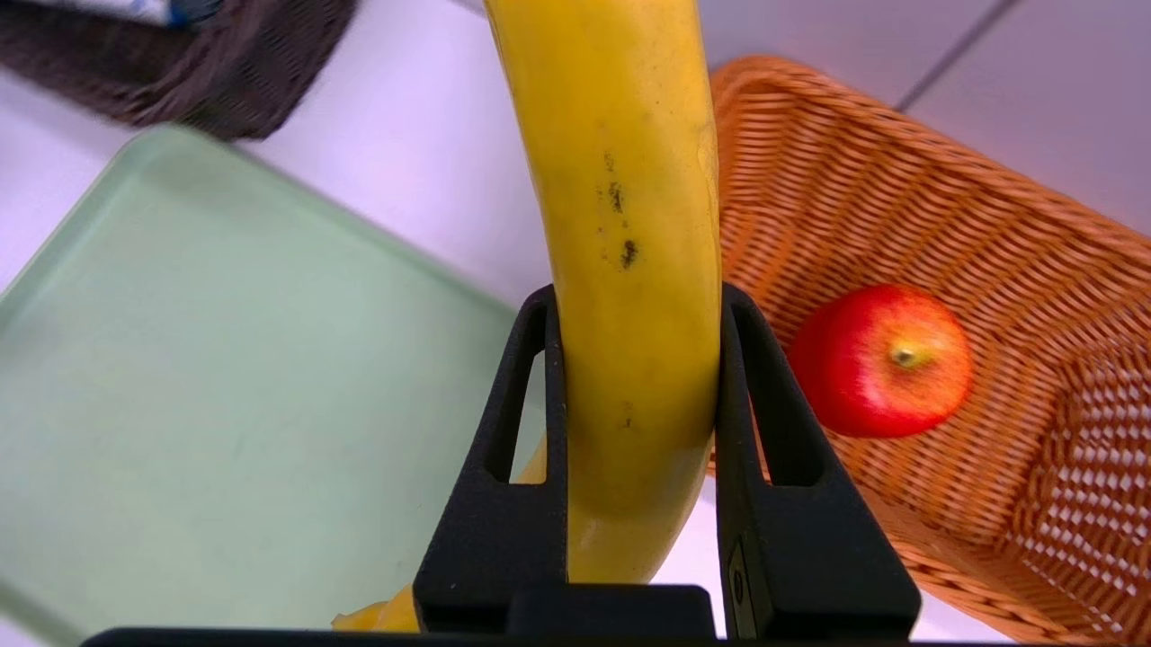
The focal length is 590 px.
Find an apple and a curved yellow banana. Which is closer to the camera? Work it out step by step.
Apple: pixel (877, 351), depth ≈ 25.9 cm
Curved yellow banana: pixel (605, 68), depth ≈ 8.3 cm
Compare the depths: 8.3 < 25.9
Answer: curved yellow banana
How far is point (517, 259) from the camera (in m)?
0.358
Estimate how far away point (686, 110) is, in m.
0.088
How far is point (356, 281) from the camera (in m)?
0.350
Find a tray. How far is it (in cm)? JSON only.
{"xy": [249, 358], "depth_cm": 33.8}
